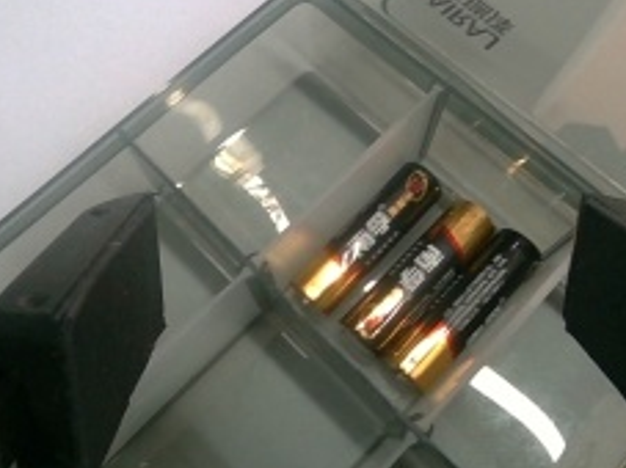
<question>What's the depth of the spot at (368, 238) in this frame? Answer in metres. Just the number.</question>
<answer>0.160</answer>
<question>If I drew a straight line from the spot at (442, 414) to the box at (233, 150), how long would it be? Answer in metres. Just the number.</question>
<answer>0.098</answer>
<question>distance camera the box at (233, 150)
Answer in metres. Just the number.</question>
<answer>0.186</answer>
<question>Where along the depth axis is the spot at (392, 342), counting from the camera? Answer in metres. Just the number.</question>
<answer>0.152</answer>
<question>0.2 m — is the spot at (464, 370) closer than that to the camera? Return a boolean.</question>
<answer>True</answer>
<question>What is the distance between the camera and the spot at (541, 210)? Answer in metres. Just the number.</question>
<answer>0.177</answer>
